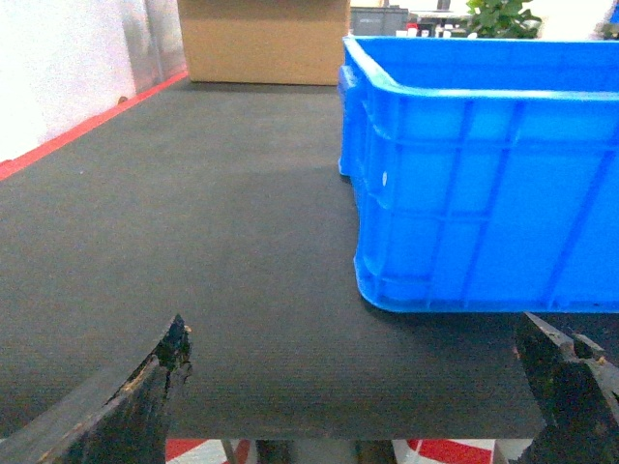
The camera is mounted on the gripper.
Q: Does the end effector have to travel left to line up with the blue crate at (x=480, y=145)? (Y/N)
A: N
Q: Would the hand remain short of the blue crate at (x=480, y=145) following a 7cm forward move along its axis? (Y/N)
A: Y
